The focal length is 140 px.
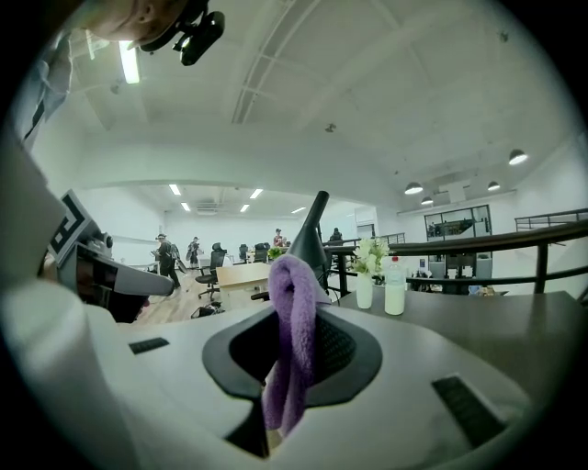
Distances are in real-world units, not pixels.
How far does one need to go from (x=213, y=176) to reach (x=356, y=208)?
215.88 inches

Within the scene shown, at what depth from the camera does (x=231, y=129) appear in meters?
2.077

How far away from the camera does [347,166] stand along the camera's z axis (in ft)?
11.038

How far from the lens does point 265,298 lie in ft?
3.895

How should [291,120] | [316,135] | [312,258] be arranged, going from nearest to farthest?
[312,258]
[291,120]
[316,135]

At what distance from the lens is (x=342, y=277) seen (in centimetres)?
117.5

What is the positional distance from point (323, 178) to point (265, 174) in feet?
4.677

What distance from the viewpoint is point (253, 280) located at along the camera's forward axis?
1278 mm

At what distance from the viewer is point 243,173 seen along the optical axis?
2233mm

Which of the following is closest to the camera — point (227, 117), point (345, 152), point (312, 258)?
point (312, 258)

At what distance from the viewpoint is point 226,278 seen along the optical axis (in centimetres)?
134.0

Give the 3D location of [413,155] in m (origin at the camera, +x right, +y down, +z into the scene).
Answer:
(3.288, -2.098, 2.822)

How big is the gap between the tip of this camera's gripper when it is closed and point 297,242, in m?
0.294

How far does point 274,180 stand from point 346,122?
75.07 inches

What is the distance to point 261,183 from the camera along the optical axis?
240.3cm

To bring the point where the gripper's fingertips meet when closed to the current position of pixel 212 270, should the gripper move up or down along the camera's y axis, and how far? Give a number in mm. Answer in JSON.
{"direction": "down", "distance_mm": 846}

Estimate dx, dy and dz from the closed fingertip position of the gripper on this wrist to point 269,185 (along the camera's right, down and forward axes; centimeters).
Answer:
(-46.3, -90.4, 237.7)

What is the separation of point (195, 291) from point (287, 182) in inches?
134.79

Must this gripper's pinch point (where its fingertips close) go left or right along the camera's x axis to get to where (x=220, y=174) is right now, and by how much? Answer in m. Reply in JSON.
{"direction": "left", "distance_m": 1.225}

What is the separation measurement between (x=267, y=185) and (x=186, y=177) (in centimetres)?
139.6

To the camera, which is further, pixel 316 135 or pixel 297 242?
pixel 316 135

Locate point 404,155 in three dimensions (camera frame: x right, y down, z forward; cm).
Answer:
(300.9, -208.0, 291.0)

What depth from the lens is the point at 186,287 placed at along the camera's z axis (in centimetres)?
306.0

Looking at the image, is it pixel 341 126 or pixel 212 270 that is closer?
pixel 341 126

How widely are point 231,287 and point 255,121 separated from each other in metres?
2.935

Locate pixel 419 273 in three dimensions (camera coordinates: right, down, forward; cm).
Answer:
(638.6, 214.5, 550.4)
